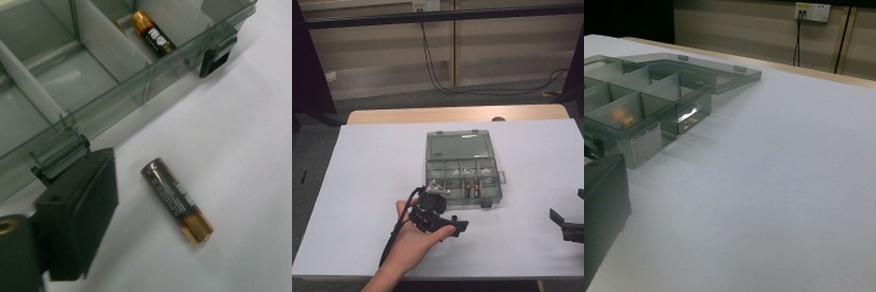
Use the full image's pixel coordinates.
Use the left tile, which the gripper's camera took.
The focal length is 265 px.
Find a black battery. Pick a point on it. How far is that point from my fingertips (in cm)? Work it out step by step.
Where the fingertips would meet: at (208, 163), depth ≈ 11.4 cm
Black battery: at (175, 200), depth ≈ 13.7 cm
Ahead = object depth - fingertip depth = 13.7 - 11.4 = 2.3 cm
Right of the fingertips ≈ -1.5 cm
Down from the fingertips ≈ 2.1 cm
Distance = √(ahead² + right² + down²) = √(2.3² + (-1.5)² + 2.1²) = 3.5 cm
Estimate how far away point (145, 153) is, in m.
0.158
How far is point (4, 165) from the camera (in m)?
0.100
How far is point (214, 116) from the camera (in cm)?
18.1
